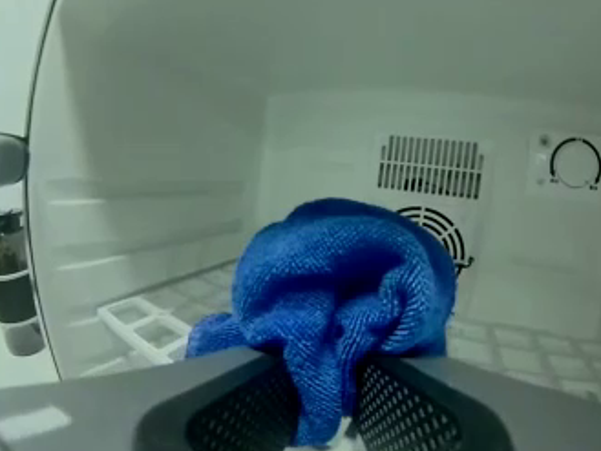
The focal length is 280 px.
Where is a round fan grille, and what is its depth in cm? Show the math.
Location: (430, 220)
Endpoints: (413, 204), (472, 264)
Size in pixels = √((472 − 413)² + (264 − 204)²) = 84 px
True size ≈ 7.1 cm
Distance from the camera = focal length × true size ÷ size in pixels = 280 × 7.1 ÷ 84 = 23.7 cm
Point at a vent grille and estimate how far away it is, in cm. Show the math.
Location: (413, 165)
Endpoints: (378, 161), (481, 171)
Size in pixels = √((481 − 378)² + (171 − 161)²) = 103 px
True size ≈ 8.8 cm
Distance from the camera = focal length × true size ÷ size in pixels = 280 × 8.8 ÷ 103 = 23.9 cm
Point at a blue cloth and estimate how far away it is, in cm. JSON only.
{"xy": [346, 282], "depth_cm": 8.9}
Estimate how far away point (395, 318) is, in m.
0.082
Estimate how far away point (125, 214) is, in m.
0.162
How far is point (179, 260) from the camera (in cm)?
21.1
